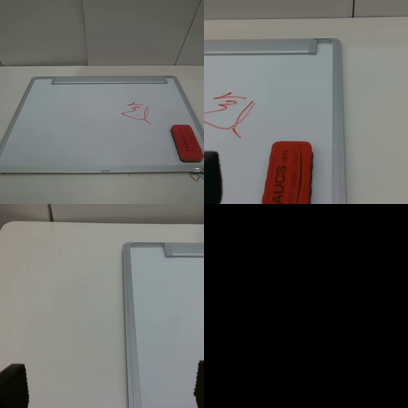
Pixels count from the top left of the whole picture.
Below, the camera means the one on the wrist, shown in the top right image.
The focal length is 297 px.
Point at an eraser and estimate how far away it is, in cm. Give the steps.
Location: (287, 172)
Edge pixels: (267, 171), (311, 174)
Size in the image = sqrt((311 - 267)**2 + (174 - 171)**2) = 44 px
Physical size ~ 5.7 cm
Depth = focal length * physical size / size in the image = 297 * 5.7 / 44 = 38.5 cm
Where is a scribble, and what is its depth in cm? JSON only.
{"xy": [233, 128], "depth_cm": 47.0}
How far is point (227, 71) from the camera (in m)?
0.566
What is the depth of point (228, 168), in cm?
41.9
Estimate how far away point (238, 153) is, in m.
0.436
